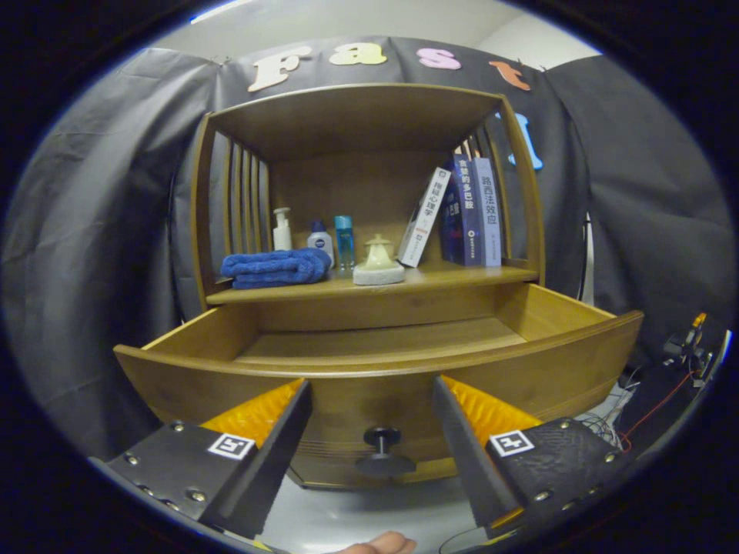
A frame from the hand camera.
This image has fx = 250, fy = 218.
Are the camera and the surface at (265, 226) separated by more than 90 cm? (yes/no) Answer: No
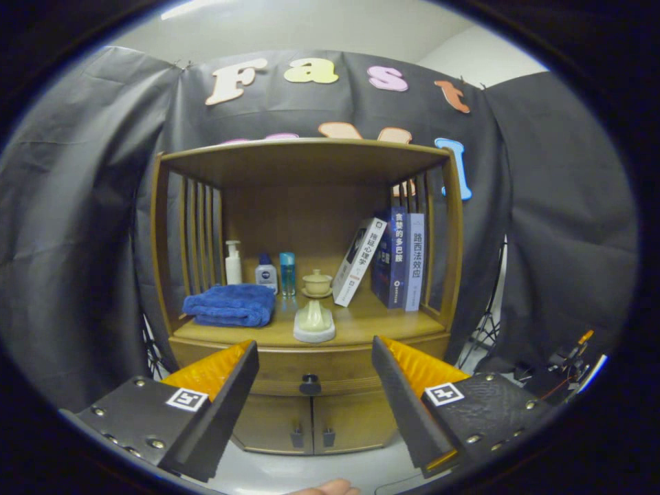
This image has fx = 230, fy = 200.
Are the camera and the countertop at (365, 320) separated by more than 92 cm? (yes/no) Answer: No
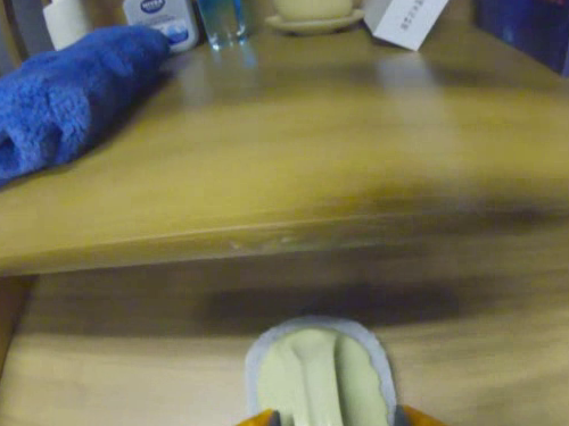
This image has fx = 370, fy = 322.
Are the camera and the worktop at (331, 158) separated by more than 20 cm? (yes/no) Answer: No
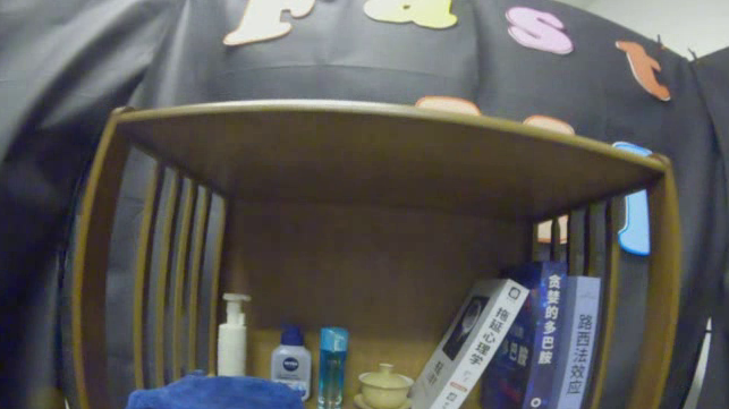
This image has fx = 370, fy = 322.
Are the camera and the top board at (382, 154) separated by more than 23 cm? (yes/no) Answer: Yes
